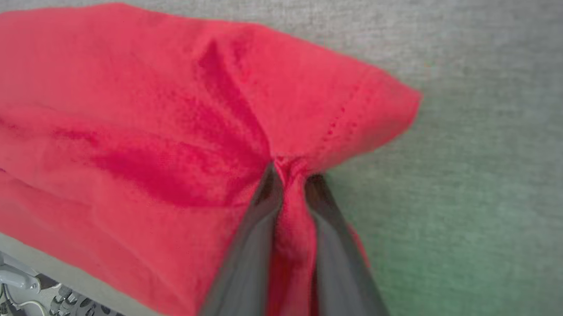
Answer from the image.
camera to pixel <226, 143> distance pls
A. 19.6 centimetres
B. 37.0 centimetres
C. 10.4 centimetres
C
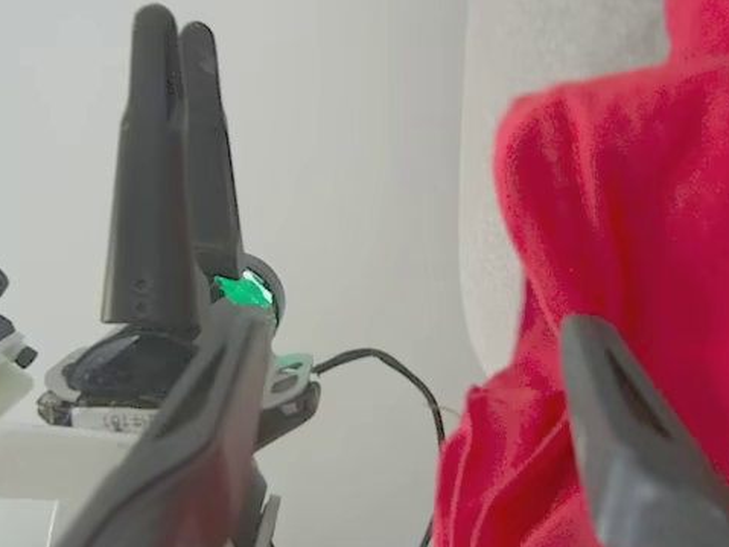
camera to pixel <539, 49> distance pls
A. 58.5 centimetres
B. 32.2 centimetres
B
